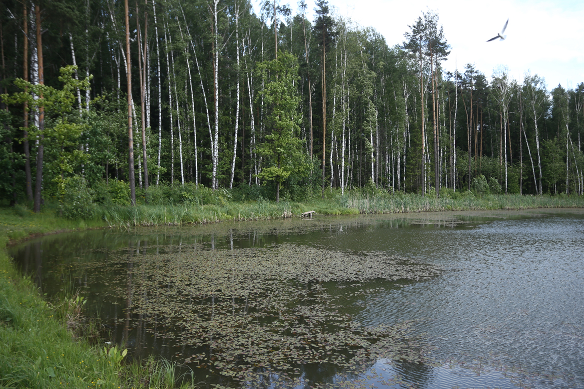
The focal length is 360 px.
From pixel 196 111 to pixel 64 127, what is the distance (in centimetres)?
1459

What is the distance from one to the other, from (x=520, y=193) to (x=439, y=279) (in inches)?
1194

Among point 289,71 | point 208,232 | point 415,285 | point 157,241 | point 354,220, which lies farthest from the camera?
point 289,71

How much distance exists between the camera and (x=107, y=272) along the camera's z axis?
6.30m

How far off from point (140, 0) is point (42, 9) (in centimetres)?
396

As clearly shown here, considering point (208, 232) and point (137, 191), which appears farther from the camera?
point (137, 191)

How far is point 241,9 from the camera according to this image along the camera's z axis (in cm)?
2340

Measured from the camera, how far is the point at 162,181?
22698mm

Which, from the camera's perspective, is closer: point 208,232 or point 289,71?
point 208,232

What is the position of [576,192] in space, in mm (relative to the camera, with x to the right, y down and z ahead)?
(26437, -234, 33462)

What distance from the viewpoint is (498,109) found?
36.9 m

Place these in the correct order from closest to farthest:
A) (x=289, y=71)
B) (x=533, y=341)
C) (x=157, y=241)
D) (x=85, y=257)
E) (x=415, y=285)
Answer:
(x=533, y=341)
(x=415, y=285)
(x=85, y=257)
(x=157, y=241)
(x=289, y=71)

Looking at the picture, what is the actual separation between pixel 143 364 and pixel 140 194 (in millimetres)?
14494

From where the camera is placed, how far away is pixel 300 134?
29594mm

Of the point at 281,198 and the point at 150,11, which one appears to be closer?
the point at 150,11

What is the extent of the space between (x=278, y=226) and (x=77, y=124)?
830cm

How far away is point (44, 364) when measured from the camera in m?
2.49

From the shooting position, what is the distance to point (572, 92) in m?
36.9

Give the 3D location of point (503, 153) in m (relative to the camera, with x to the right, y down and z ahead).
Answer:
(21.73, -4.20, 36.88)

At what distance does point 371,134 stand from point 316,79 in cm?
627

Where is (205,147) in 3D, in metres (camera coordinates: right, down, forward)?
(-6.37, -3.50, 26.44)

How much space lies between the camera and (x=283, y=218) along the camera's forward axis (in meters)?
16.0

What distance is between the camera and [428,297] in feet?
16.2
